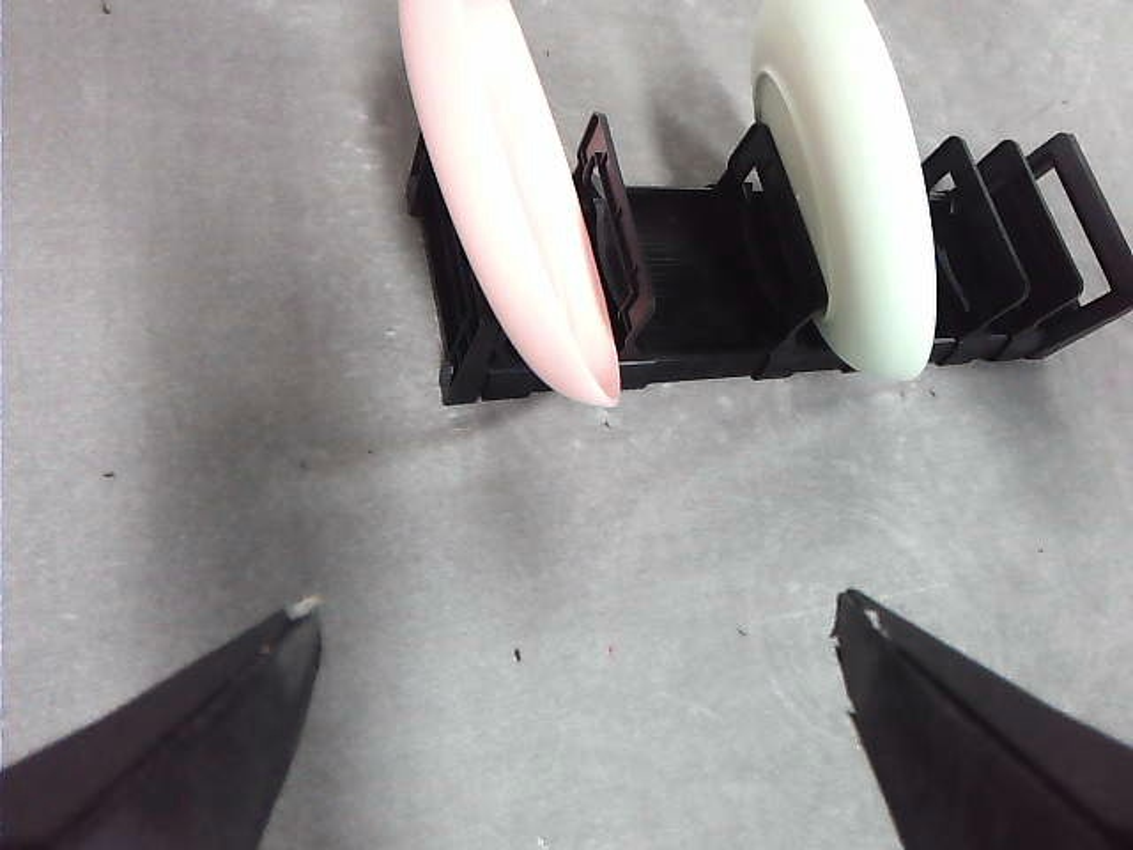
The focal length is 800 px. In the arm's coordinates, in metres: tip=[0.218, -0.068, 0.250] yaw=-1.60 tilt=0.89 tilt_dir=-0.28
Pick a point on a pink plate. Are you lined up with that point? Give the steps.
Pink plate: at (512, 195)
Spot straight below the gripper: (412, 766)
Gap right in the picture: about -0.002 m
Gap up in the picture: about 0.148 m
Picture right, in the arm's axes = (cos(yaw), sin(yaw)) = (cos(-1.60), sin(-1.60)) = (-0.029, -1.000)
Picture up, in the arm's axes = (-sin(yaw), cos(yaw)) = (1.000, -0.029)
Move = gap right * picture right + gap up * picture up = -0.002 * (-0.029, -1.000) + 0.148 * (1.000, -0.029) = (0.148, -0.002) m
Target = tip + move = (0.218, -0.068) + (0.148, -0.002) = (0.366, -0.070) m
Distance to move = sqrt(0.148^2 + (-0.002)^2) = 0.148 m
Lined up (within 0.02 m)? 0.148 >= 0.02, so no
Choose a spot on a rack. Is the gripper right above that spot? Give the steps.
Rack: at (710, 264)
Spot straight below the gripper: (412, 766)
Gap right in the picture: about 0.137 m
Gap up in the picture: about 0.263 m
Picture right, in the arm's axes = (cos(yaw), sin(yaw)) = (cos(-1.60), sin(-1.60)) = (-0.029, -1.000)
Picture up, in the arm's axes = (-sin(yaw), cos(yaw)) = (1.000, -0.029)
Move = gap right * picture right + gap up * picture up = 0.137 * (-0.029, -1.000) + 0.263 * (1.000, -0.029) = (0.259, -0.145) m
Target = tip + move = (0.218, -0.068) + (0.259, -0.145) = (0.477, -0.213) m
Distance to move = sqrt(0.259^2 + (-0.145)^2) = 0.297 m
Lined up (within 0.02 m)? 0.297 >= 0.02, so no
